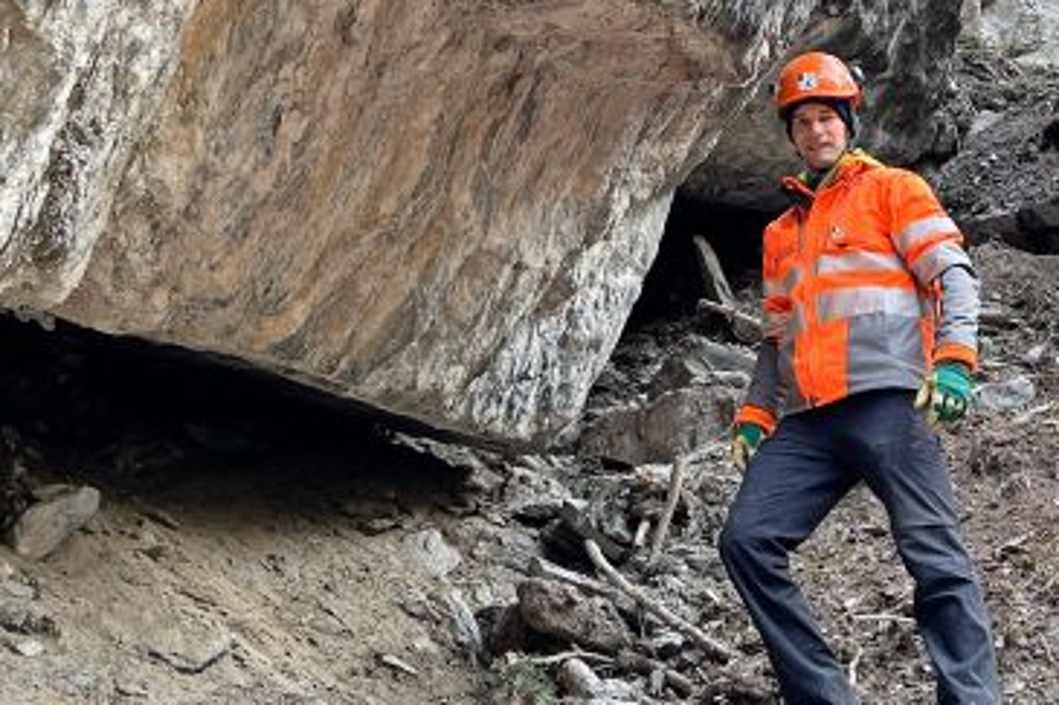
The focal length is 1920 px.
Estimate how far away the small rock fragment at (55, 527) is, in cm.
598.0
